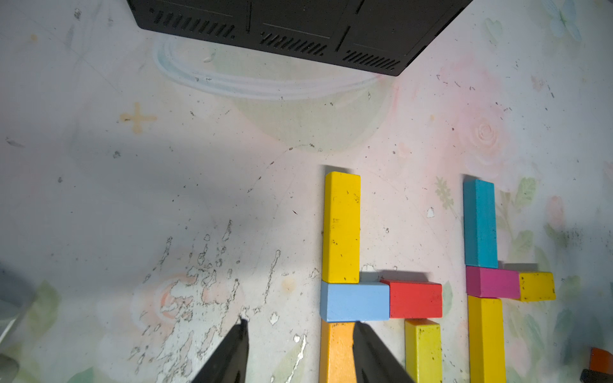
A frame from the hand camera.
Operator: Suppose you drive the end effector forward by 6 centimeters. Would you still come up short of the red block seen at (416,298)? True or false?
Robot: true
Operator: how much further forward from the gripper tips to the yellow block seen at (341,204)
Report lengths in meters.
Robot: 0.105 meters
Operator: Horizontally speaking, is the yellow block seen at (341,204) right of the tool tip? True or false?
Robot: true
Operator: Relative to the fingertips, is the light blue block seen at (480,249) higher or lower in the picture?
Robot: higher
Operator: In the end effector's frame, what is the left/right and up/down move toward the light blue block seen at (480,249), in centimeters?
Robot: right 19.1 centimeters, then down 5.9 centimeters
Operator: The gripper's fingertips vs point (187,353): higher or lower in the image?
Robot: higher
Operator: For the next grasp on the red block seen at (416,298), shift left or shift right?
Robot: right
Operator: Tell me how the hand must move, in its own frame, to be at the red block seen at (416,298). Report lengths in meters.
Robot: right 0.107 meters, then down 0.078 meters, then forward 0.077 meters
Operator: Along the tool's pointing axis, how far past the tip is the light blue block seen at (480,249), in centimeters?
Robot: 12.0 centimeters
